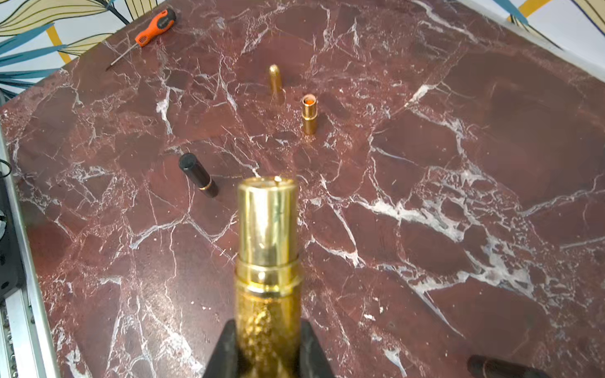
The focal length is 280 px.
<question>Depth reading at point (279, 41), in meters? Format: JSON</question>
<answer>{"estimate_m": 0.448}</answer>
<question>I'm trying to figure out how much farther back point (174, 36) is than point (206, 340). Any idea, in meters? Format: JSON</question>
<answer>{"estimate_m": 0.173}</answer>
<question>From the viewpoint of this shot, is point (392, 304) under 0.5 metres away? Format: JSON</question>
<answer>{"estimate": true}</answer>
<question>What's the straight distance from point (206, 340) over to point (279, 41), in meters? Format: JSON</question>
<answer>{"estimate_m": 0.413}</answer>
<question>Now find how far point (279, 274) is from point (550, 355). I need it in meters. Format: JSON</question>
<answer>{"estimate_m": 0.332}</answer>
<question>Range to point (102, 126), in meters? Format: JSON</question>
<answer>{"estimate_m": 0.405}</answer>
